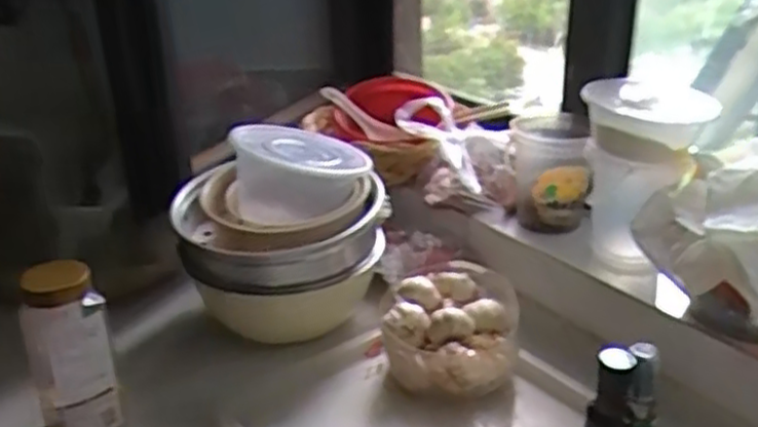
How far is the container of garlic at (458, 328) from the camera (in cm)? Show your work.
Edge pixels: (381, 322), (518, 322)
Actual size ~ 16.3 cm
Size in pixels = 518 - 381 = 137 px
Focal length ~ 770 px
Distance = focal length * actual size / size in pixels = 770 * 16.3 / 137 = 91.6 cm
